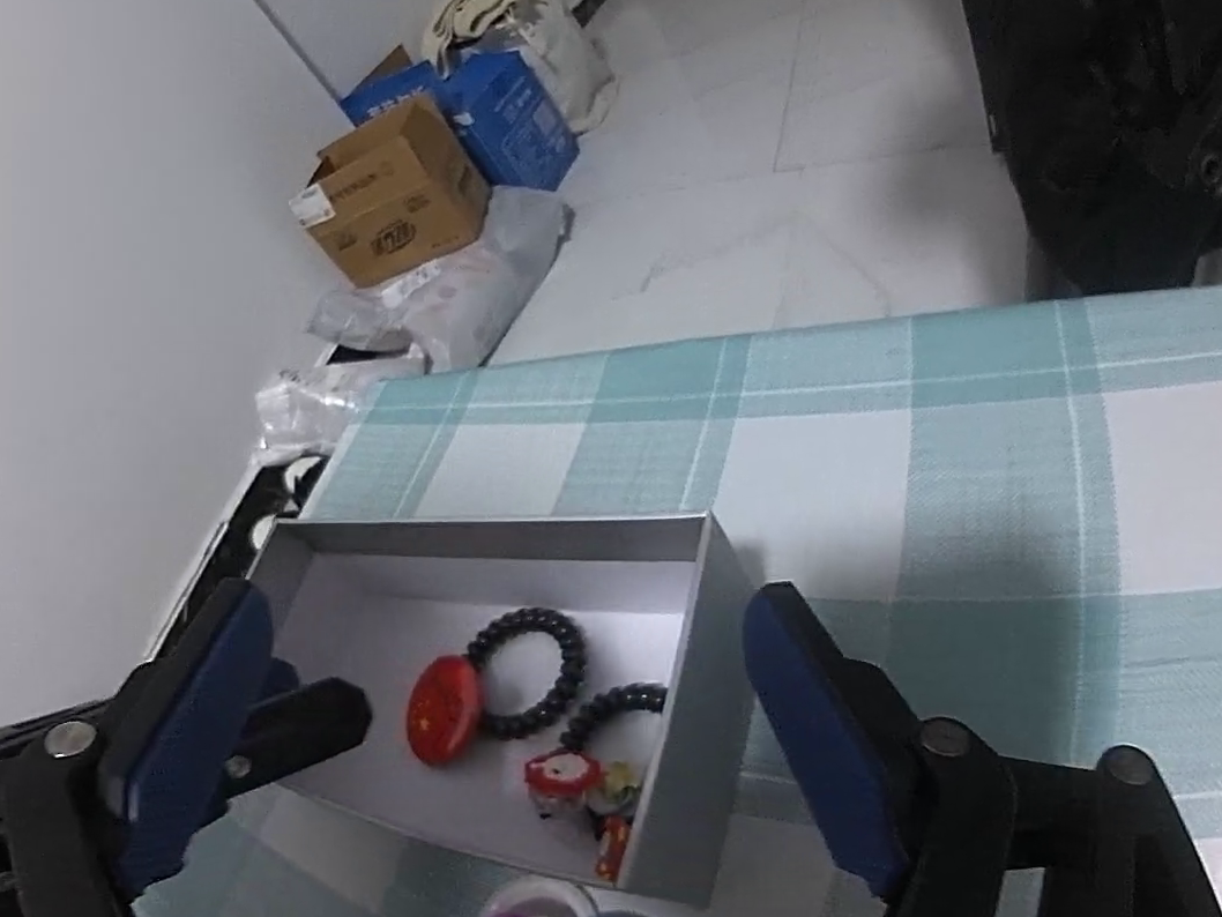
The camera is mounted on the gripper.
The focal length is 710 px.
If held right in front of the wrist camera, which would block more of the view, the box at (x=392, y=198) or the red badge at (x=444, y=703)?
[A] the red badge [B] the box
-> [B] the box
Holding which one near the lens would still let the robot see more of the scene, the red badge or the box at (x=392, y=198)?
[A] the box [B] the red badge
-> [B] the red badge
